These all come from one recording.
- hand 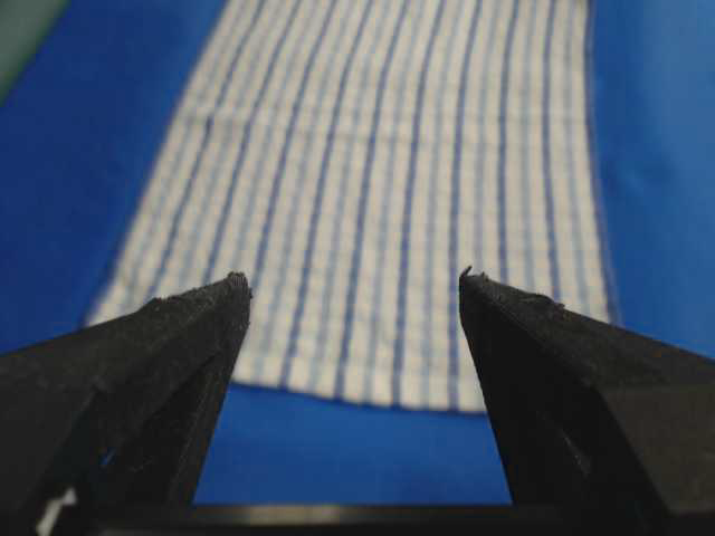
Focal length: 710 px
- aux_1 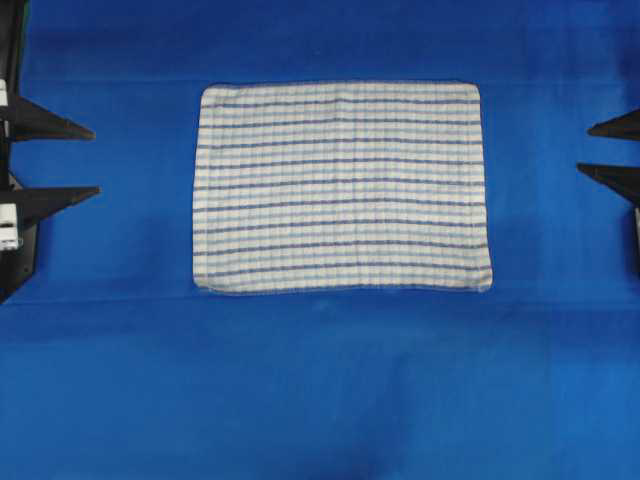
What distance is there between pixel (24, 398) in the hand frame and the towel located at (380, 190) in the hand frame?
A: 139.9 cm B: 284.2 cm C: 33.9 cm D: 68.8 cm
C

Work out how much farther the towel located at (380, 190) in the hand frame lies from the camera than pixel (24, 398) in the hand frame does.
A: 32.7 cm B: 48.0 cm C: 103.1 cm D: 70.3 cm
A

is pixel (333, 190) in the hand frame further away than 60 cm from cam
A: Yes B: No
B

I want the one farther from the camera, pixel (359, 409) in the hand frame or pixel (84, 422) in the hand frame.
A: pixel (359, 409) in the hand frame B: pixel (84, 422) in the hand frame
A

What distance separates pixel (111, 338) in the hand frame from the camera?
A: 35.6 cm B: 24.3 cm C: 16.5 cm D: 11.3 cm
D

